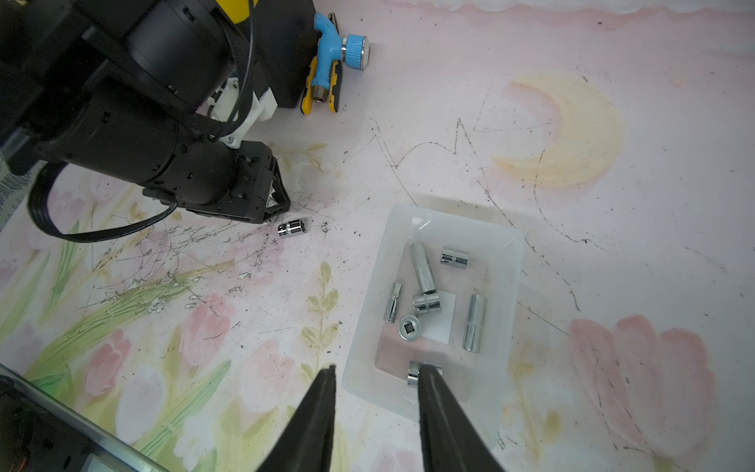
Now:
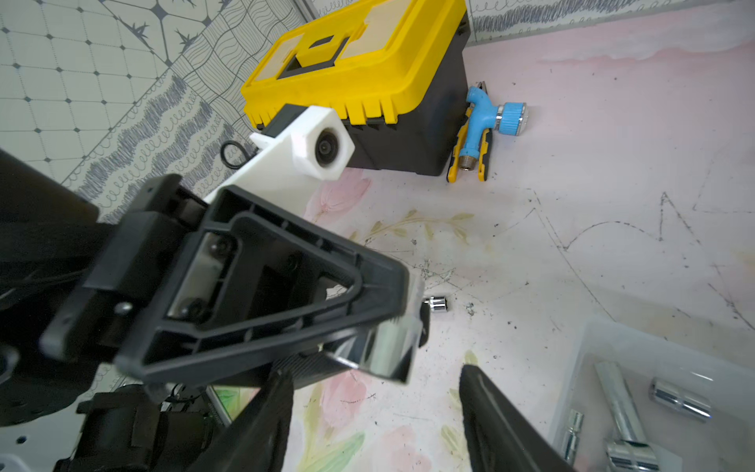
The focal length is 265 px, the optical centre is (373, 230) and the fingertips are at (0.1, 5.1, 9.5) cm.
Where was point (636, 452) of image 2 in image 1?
[428, 297]
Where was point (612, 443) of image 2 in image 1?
[416, 297]
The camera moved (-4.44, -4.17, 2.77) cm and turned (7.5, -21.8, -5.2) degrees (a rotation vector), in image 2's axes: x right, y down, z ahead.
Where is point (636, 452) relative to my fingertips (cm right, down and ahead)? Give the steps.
In image 1: (428, 297)
Lens distortion: small
Corrected for the turn = (428, 297) rotated by (-7.5, 21.8, 5.2) degrees = (545, 362)
Parallax in x = 545 - 636 = -91 px
Pixels from centre = 545 - 373 = 172 px
Depth = (focal length * move right - pixels from centre * move ahead) / parallax = (265 * (-4.44) - 172 * 2.77) / (-91) = (-1176.6 - 476.44) / (-91) = -1653.04 / (-91) = 18.2 cm
Right of the camera ≈ 18.1 cm
Down from the camera ≈ 14.2 cm
Offset = (right, down, depth) - fingertips = (18.1, 14.2, 18.2) - (0.1, 5.1, 9.5) = (18.0, 9.1, 8.7) cm
Between the fingers? no
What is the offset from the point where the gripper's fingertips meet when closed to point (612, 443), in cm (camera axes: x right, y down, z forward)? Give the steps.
In image 1: (416, 297)
Lens distortion: small
Corrected for the turn = (416, 297) rotated by (-7.5, 21.8, 5.2) degrees = (528, 359)
Parallax in x = 528 - 612 = -84 px
Pixels from centre = 528 - 373 = 155 px
Depth = (focal length * move right - pixels from centre * move ahead) / parallax = (265 * (-4.44) - 155 * 2.77) / (-84) = (-1176.6 - 429.35) / (-84) = -1605.95 / (-84) = 19.1 cm
Right of the camera ≈ 17.2 cm
Down from the camera ≈ 14.4 cm
Offset = (right, down, depth) - fingertips = (17.2, 14.4, 19.1) - (0.1, 5.1, 9.5) = (17.1, 9.3, 9.6) cm
Between the fingers? no
